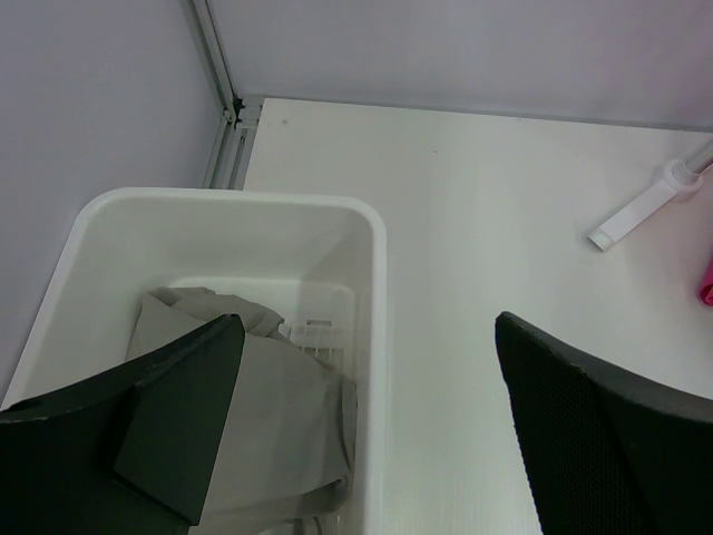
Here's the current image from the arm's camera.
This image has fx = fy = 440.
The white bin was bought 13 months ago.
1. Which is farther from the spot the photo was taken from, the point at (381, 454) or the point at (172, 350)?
The point at (381, 454) is the farther one.
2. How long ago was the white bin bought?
The white bin was bought 13 months ago.
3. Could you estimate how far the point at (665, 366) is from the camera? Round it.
That's 0.51 m.
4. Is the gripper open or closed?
The gripper is open.
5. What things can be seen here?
A white plastic bin, grey fabric, a white tube-like object, part of something pink, a white surface, pale walls and two dark gripper jaws.
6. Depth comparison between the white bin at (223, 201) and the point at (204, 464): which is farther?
The white bin at (223, 201) is farther.
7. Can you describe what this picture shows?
A gripper's two dark jaws reach over a white surface, with a white bin holding grey fabric on the left and a white tube-like object on the right.
